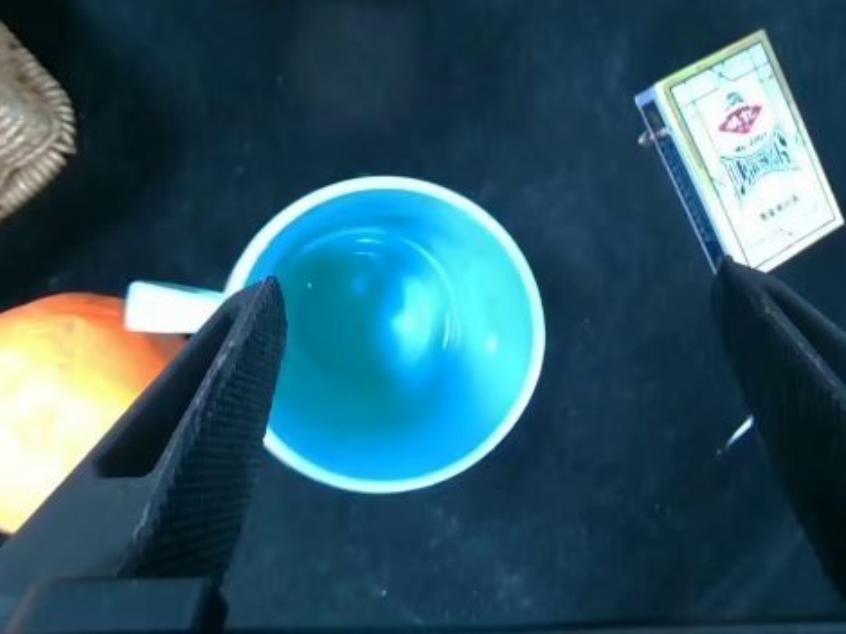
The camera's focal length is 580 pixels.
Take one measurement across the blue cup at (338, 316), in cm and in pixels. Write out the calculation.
Real span ≈ 7.4 cm
Edges: (285, 209), (422, 484)
Span in pixels = √((422 − 285)² + (484 − 209)²) = 307 px
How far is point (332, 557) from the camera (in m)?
0.234
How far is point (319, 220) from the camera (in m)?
0.152
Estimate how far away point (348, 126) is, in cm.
23.3
